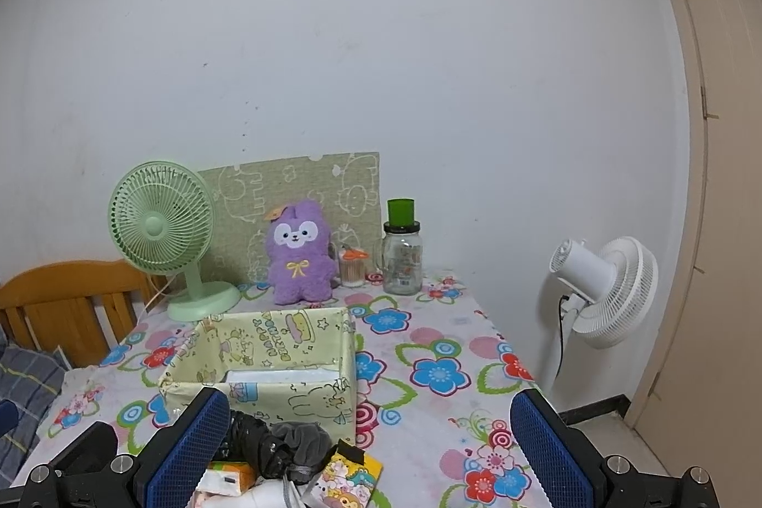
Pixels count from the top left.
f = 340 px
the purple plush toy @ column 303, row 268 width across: 12.2 cm.
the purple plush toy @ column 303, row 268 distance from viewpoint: 64.9 cm.
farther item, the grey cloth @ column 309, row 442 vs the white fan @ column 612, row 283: The white fan.
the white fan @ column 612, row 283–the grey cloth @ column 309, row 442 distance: 72.8 cm.
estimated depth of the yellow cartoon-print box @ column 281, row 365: 43.9 cm.
